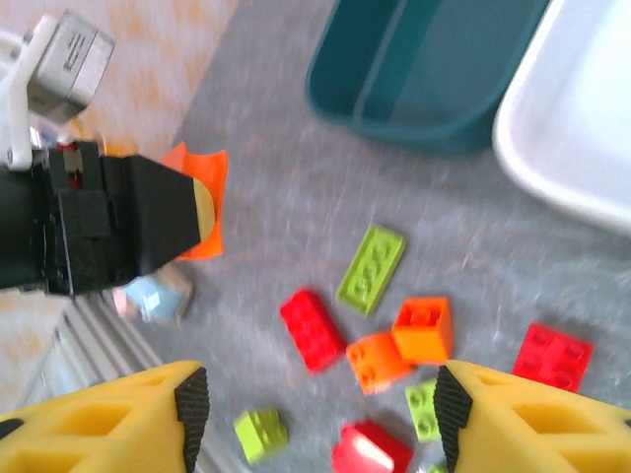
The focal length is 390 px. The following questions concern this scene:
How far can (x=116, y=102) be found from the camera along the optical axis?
54.4cm

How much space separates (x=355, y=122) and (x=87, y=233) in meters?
0.18

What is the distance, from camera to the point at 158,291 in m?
0.40

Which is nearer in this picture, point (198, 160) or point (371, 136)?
point (198, 160)

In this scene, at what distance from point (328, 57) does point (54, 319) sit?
57.3cm

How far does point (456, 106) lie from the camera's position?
30.2 cm

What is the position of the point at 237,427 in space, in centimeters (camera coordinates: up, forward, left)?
(-15.7, 30.9, 6.7)

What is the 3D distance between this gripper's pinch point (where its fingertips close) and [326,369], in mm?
230

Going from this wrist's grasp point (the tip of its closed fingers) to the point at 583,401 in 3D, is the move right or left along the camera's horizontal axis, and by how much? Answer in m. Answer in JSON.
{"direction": "right", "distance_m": 0.047}

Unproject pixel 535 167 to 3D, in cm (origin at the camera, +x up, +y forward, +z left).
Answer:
(4.3, 24.9, -14.1)

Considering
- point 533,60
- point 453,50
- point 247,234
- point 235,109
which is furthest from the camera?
point 235,109

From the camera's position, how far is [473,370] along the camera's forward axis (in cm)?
8.3

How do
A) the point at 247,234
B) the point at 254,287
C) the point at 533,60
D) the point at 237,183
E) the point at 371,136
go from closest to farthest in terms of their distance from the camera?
1. the point at 533,60
2. the point at 371,136
3. the point at 254,287
4. the point at 247,234
5. the point at 237,183

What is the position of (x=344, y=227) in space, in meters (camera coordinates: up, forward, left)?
(0.005, 0.338, -0.022)

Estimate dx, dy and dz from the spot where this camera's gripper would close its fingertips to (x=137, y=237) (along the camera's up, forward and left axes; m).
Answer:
(0.033, 0.092, 0.088)

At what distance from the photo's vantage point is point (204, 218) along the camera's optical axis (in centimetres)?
21.5

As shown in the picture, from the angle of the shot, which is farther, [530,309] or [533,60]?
[530,309]

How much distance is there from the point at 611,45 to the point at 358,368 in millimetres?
271

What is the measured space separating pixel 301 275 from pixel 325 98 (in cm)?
15.7

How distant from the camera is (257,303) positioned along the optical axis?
37.3 cm

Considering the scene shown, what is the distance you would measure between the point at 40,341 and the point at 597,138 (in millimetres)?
736

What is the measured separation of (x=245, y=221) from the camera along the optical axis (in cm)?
41.3

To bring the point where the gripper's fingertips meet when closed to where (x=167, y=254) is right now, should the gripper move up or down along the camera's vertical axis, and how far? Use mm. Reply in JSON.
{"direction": "up", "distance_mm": 24}

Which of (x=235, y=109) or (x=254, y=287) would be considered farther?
(x=235, y=109)

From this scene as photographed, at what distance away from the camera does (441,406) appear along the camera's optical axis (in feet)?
0.29

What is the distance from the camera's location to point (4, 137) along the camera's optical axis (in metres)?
0.16

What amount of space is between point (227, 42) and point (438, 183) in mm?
390
